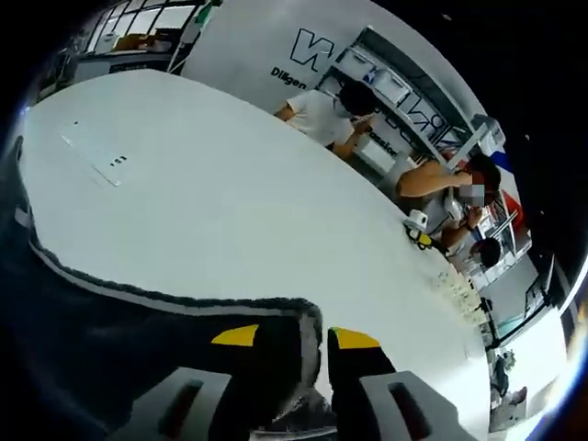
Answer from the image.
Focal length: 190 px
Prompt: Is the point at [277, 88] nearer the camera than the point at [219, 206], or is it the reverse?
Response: point at [219, 206]

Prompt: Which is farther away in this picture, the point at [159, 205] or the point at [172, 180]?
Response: point at [172, 180]

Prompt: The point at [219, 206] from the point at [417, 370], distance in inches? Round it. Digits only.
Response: 17

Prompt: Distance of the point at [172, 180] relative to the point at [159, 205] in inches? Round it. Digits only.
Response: 2

